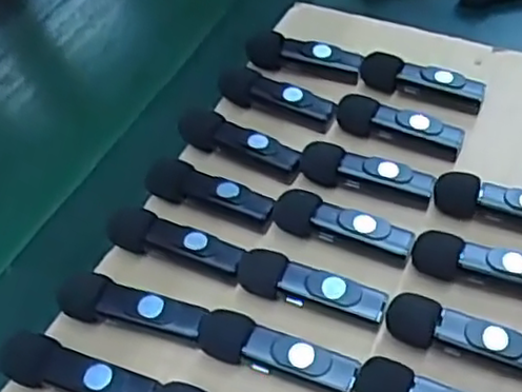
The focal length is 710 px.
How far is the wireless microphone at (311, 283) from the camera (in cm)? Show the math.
Edges: (237, 264), (382, 316)
Physical size parallel to the image plane ≈ 6.4 cm
Apparent size = √((382 − 237)² + (316 − 264)²) = 154 px
Distance = focal length × physical size ÷ apparent size = 710 × 6.4 ÷ 154 = 29.5 cm
